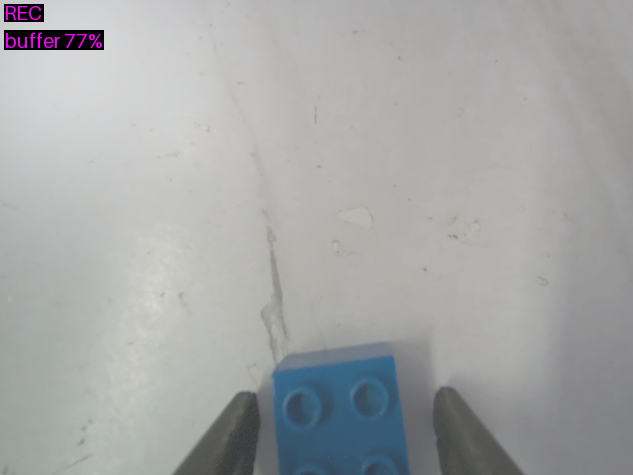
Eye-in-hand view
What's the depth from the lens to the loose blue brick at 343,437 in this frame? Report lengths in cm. 8.2cm.
